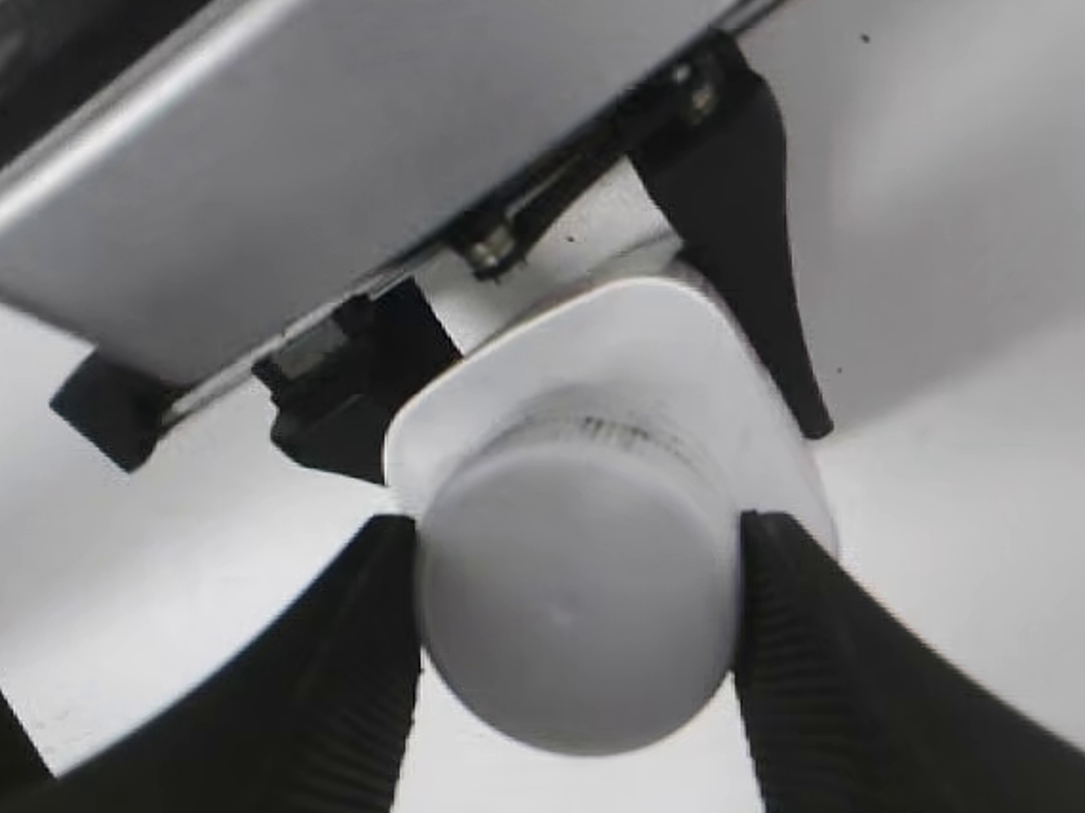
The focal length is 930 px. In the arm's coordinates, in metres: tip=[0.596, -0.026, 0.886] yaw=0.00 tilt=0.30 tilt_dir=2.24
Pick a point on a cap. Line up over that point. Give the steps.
Cap: pixel (573, 608)
Where the gripper would land: (581, 586)
Offset right in the picture ≈ 0.003 m
Offset up in the picture ≈ 0.007 m (as if seen from straight overhead; perspective puts the point's pixel below the landing spot)
Picture right, in the arm's axes = (cos(yaw), sin(yaw)) = (cos(0.00), sin(0.00)) = (1.000, 0.000)
Picture up, in the arm's axes = (-sin(yaw), cos(yaw)) = (0.000, 1.000)
Move = offset right × picture right + offset up × picture up = 0.003 × (1.000, 0.000) + 0.007 × (0.000, 1.000) = (0.003, 0.007) m
Goal = tip + move = (0.596, -0.026) + (0.003, 0.007) = (0.599, -0.019) m
Distance to move = √(0.003² + 0.007²) = 0.008 m
Lined up before moving (within 0.02 m)? 0.008 < 0.02, so yes
